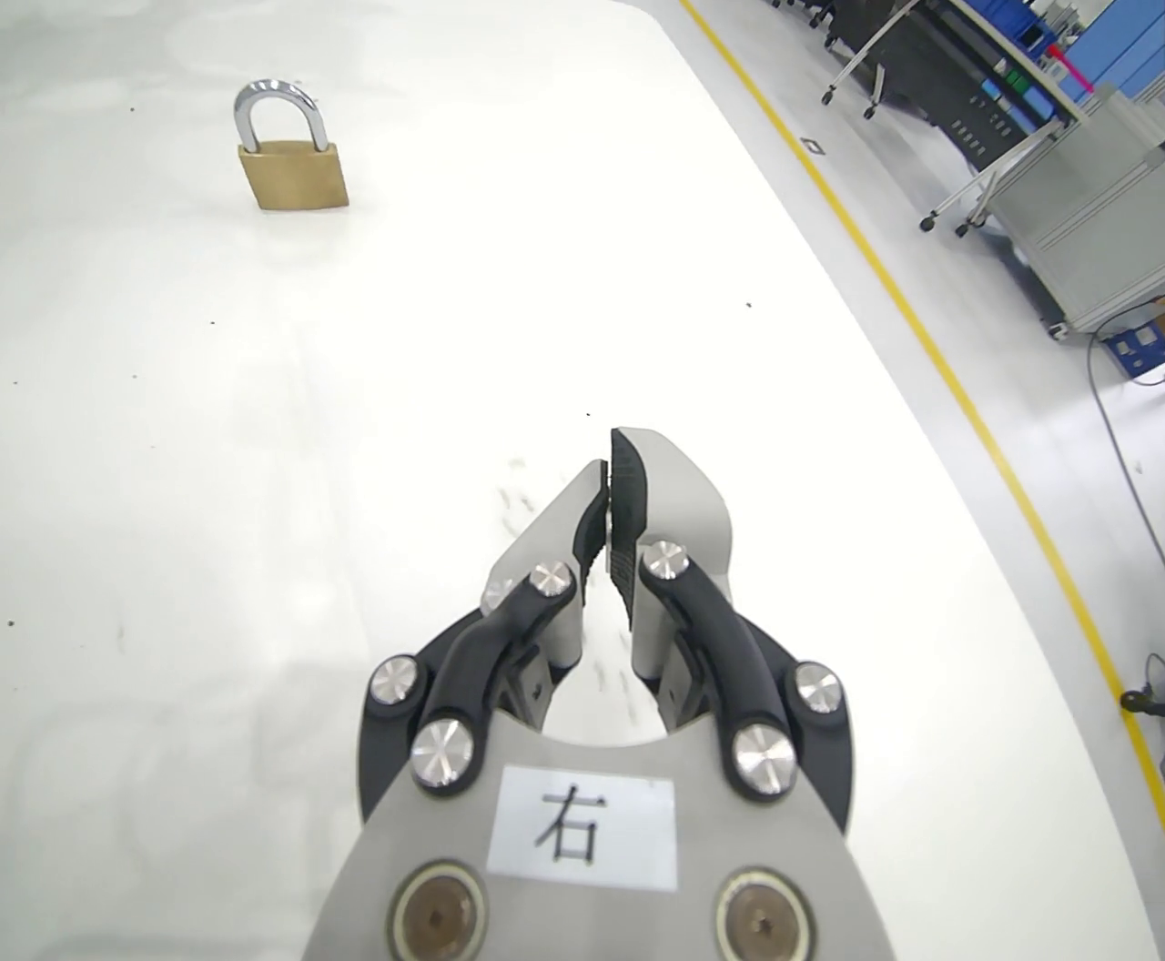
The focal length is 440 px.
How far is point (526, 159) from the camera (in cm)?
28.8
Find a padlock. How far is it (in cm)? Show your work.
Position in the image: (293, 162)
Edges: (271, 79), (301, 211)
Span in pixels = √((301 − 271)² + (211 − 79)²) = 135 px
Actual span ≈ 6.1 cm
Depth = focal length × actual span / span in pixels = 440 × 6.1 / 135 = 19.9 cm
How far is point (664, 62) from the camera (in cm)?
39.8
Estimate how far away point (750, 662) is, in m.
0.07
